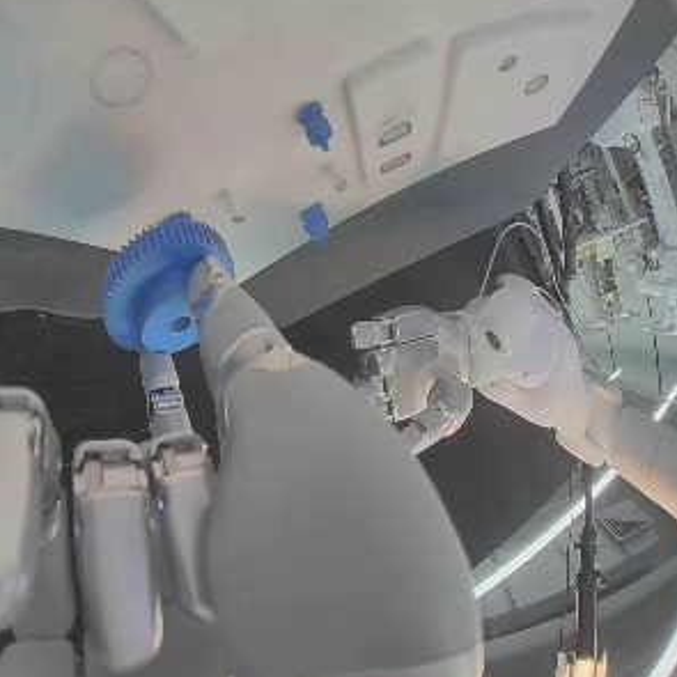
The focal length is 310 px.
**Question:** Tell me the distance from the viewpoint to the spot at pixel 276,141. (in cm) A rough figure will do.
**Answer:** roughly 17 centimetres

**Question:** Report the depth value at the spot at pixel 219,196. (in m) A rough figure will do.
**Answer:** roughly 0.19 metres

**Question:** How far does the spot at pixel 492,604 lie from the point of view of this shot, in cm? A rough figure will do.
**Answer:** roughly 254 centimetres

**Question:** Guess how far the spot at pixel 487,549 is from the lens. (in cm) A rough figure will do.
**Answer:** roughly 119 centimetres

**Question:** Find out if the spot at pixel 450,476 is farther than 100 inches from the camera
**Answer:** no

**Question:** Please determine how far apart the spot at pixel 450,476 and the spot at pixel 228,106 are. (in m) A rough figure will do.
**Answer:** roughly 1.25 metres

